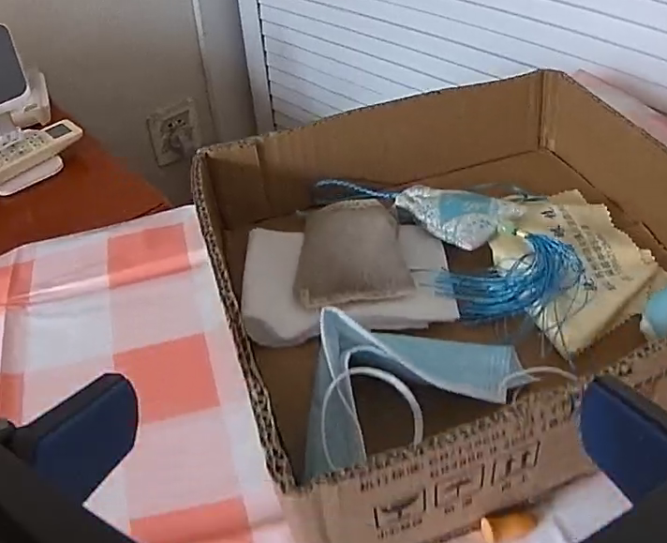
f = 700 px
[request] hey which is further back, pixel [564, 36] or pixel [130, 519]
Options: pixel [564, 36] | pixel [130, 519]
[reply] pixel [564, 36]
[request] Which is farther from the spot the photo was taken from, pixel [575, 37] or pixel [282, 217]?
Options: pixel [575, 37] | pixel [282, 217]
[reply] pixel [575, 37]
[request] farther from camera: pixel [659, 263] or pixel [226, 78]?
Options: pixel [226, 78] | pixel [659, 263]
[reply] pixel [226, 78]
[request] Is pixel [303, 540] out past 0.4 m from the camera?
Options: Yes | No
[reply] No
